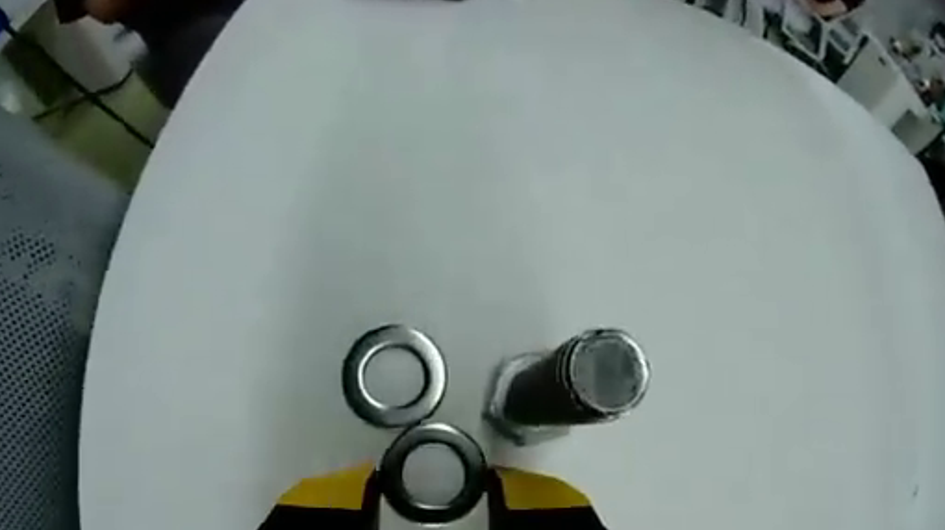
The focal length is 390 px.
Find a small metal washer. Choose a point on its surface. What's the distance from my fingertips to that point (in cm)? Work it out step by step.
Where the fingertips would meet: pixel (448, 459), depth ≈ 12.8 cm
Small metal washer: pixel (377, 412), depth ≈ 13.2 cm
Forward = object depth - fingertip depth = 13.2 - 12.8 = 0.4 cm
Right of the fingertips ≈ -2.5 cm
Down from the fingertips ≈ -1.6 cm
Straight-line distance = √(forward² + right² + down²) = √(0.4² + (-2.5)² + (-1.6)²) = 3.0 cm
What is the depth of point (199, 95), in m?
0.20
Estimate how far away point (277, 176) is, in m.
0.17
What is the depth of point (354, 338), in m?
0.14
